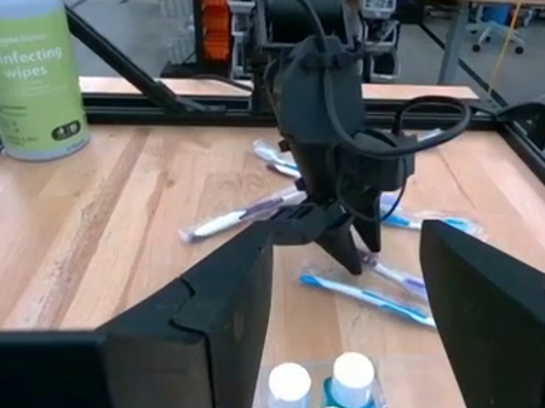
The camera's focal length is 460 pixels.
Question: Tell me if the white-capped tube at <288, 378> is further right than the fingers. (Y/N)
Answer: N.

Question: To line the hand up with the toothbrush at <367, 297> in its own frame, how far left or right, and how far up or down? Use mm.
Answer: Right 48 mm, down 209 mm.

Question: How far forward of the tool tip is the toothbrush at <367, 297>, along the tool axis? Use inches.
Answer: 9.8 in.

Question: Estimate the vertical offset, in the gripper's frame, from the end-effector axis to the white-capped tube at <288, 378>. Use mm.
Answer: Down 147 mm.

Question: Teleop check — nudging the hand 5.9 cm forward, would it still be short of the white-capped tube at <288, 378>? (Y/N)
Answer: Y.

